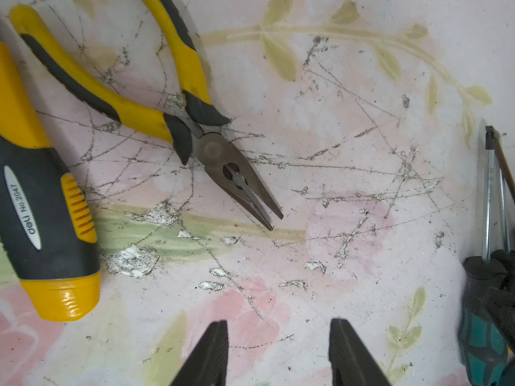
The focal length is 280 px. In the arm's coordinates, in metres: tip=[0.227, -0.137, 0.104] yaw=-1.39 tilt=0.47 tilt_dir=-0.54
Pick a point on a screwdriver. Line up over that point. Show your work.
Screwdriver: at (32, 196)
Going straight down, the gripper lands at: (235, 245)
Offset right in the image ≈ -0.096 m
Offset up in the image ≈ 0.040 m
Image right, in the arm's axes = (cos(yaw), sin(yaw)) = (cos(-1.39), sin(-1.39)) = (0.180, -0.984)
Image up, in the arm's axes = (-sin(yaw), cos(yaw)) = (0.984, 0.180)
Move = offset right × image right + offset up × image up = -0.096 × (0.180, -0.984) + 0.040 × (0.984, 0.180) = (0.022, 0.102) m
Goal = tip + move = (0.227, -0.137) + (0.022, 0.102) = (0.249, -0.035) m
Distance to move = √(0.022² + 0.102²) = 0.104 m
Lined up before moving (within 0.02 m)? 0.104 ≥ 0.02, so no
